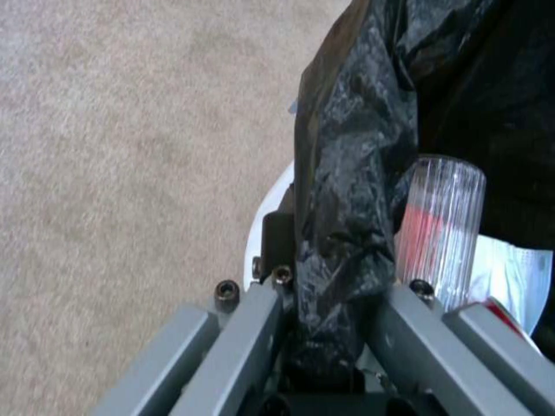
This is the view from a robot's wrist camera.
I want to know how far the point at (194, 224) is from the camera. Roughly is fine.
43cm
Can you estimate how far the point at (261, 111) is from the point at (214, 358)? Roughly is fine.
50cm
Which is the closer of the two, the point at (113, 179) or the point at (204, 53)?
The point at (113, 179)
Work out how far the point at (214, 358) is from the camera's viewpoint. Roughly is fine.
8cm
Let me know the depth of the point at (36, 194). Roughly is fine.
36cm
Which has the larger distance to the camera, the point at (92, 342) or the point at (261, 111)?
The point at (261, 111)
